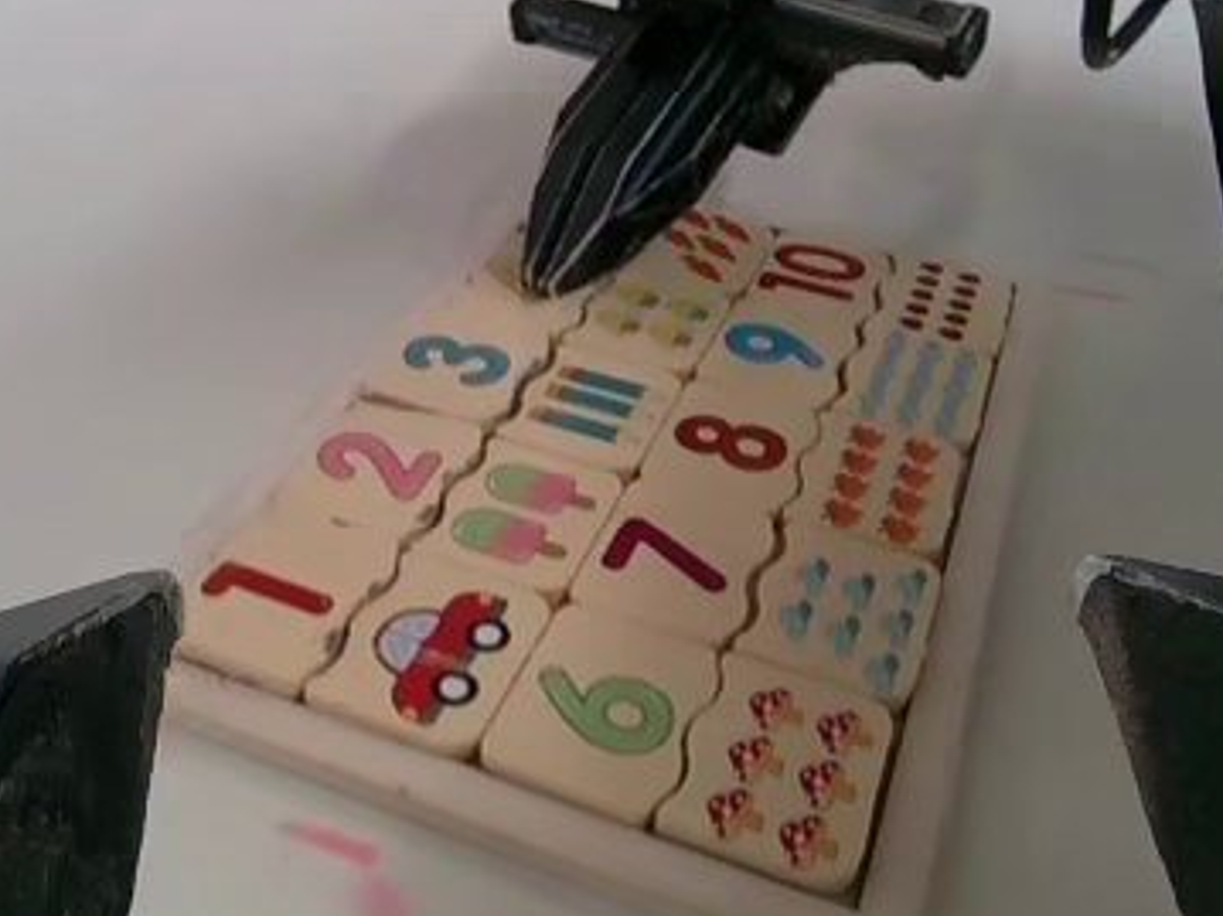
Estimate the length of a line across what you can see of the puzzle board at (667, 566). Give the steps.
Real size ≈ 12.4 cm
Edges: (284, 476), (980, 641)
Apparent size = √((980 − 284)² + (641 − 476)²) = 715 px
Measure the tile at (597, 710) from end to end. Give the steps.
Real size ≈ 2.6 cm
Edges: (520, 681), (682, 742)
Apparent size = √((682 − 520)² + (742 − 681)²) = 173 px
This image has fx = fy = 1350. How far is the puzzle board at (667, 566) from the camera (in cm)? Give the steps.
Depth = focal length × real size / apparent size = 1350 × 12.4 / 715 = 23.4 cm
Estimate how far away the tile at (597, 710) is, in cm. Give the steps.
Depth = focal length × real size / apparent size = 1350 × 2.6 / 173 = 20.3 cm
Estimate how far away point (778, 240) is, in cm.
32.5
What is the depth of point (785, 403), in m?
0.27
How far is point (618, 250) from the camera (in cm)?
30.1
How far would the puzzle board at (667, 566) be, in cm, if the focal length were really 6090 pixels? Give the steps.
Depth = focal length × real size / apparent size = 6090 × 12.4 / 715 = 105.6 cm
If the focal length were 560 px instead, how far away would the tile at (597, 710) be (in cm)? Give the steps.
Depth = focal length × real size / apparent size = 560 × 2.6 / 173 = 8.4 cm
